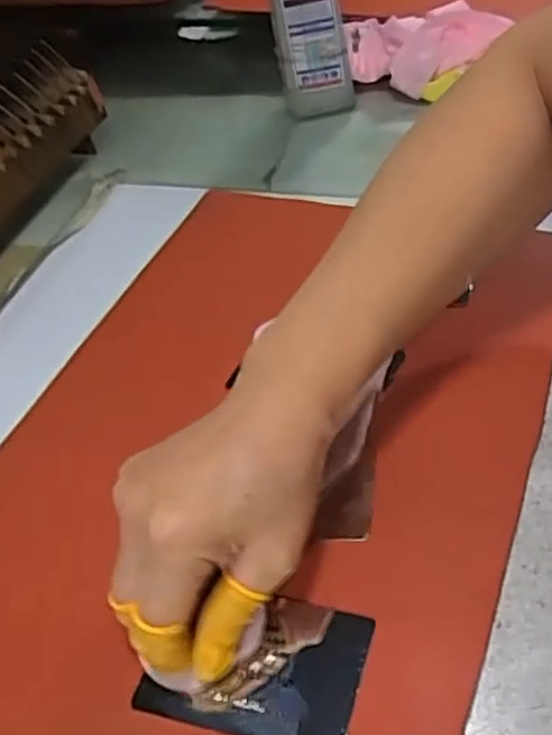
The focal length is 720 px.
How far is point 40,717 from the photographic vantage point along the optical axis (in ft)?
0.964

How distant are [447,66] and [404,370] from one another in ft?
1.040

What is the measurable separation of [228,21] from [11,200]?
0.312 metres

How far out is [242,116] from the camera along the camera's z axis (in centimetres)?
60.9

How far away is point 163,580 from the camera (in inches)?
10.14

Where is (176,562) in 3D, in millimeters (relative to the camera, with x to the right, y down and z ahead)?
(-32, 67, 256)

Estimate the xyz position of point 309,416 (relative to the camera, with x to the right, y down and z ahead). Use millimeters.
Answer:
(14, 19, 286)

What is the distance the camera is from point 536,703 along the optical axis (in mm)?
261

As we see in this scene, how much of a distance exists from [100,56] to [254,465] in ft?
2.123

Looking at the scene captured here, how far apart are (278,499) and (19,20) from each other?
693 mm

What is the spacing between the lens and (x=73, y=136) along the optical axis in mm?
573

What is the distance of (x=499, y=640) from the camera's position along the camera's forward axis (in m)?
0.279

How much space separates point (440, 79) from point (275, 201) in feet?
0.604

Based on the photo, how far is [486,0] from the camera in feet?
2.260

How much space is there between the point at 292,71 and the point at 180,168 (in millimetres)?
116

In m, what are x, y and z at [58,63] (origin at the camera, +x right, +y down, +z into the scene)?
(-0.152, -0.220, 0.545)

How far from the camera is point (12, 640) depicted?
316 millimetres

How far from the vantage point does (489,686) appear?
0.269 m
